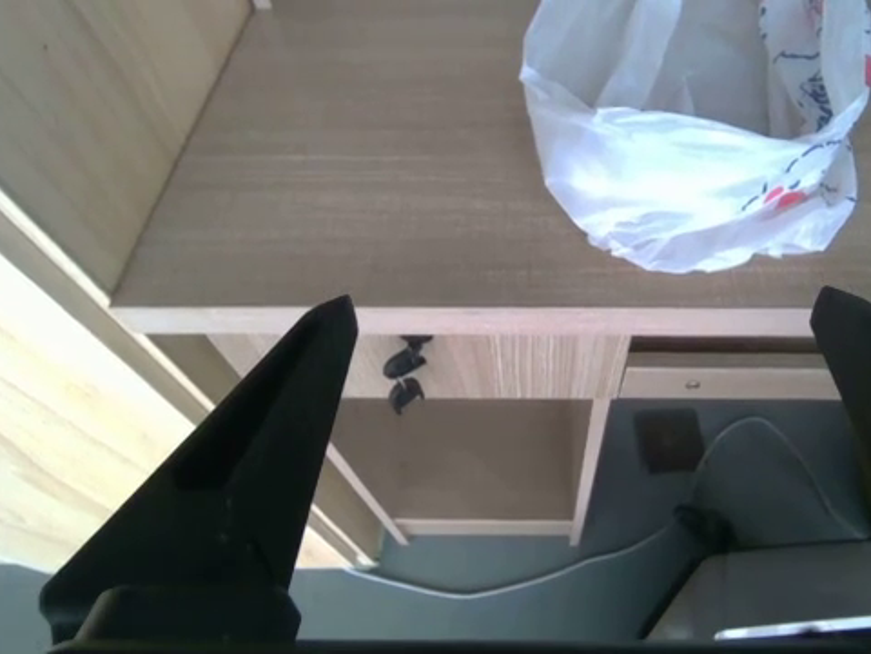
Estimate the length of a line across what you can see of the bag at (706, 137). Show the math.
Real span ~ 17.7 cm
Opposite edges: (534, 137), (850, 137)
Span in pixels = 850 - 534 = 316 px
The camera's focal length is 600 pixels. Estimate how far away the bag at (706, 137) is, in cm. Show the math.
Depth = focal length * real span / span in pixels = 600 * 17.7 / 316 = 33.6 cm
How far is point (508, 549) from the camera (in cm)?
95.6
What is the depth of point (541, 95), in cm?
38.6
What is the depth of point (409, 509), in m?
0.886
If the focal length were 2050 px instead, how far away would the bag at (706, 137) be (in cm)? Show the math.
Depth = focal length * real span / span in pixels = 2050 * 17.7 / 316 = 114.8 cm
